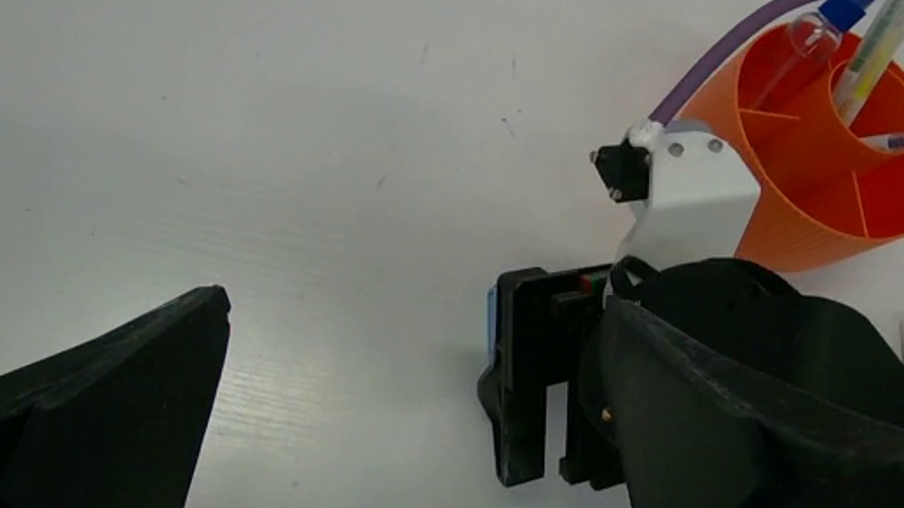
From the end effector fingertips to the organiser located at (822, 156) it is 0.343 meters.
